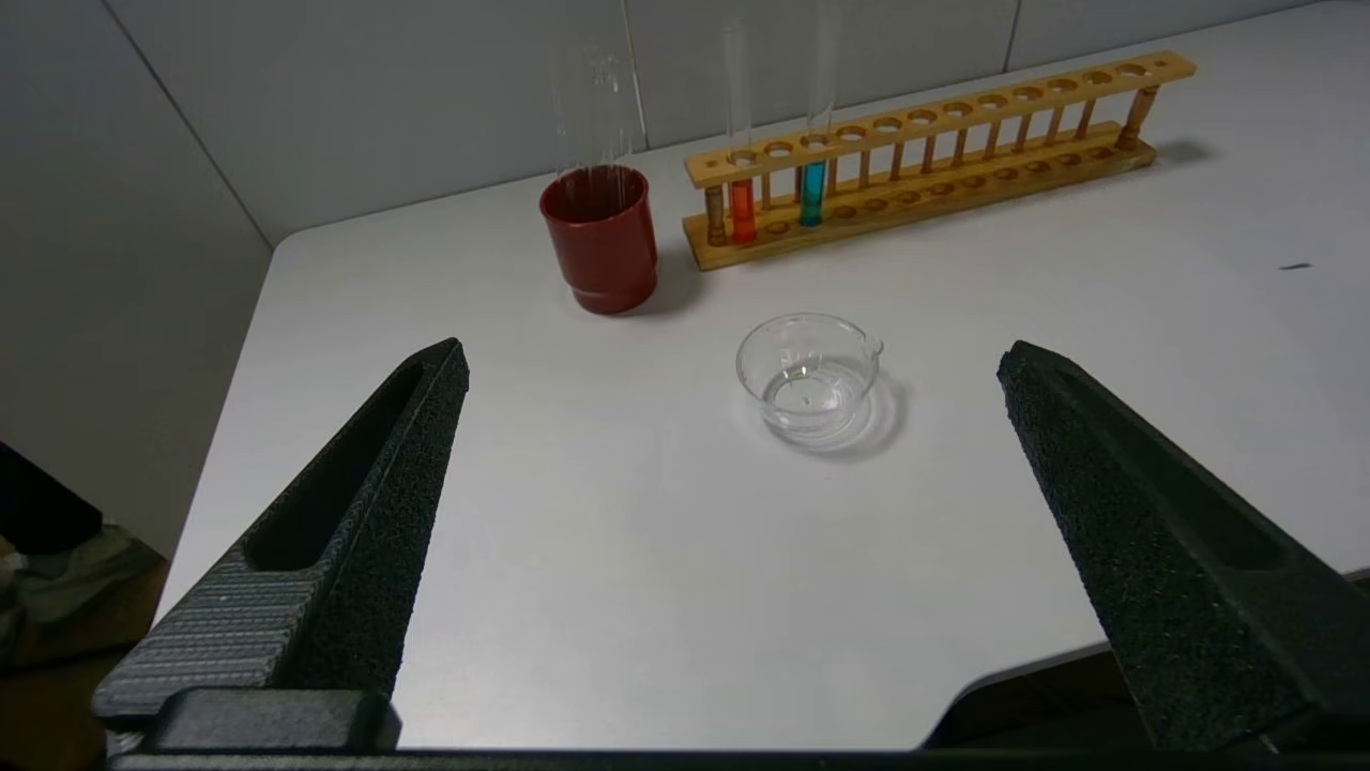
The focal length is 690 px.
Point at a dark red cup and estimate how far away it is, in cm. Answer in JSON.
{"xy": [582, 231], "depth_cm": 48.3}
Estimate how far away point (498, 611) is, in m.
0.381
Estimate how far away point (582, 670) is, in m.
0.352
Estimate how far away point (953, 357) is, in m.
0.459
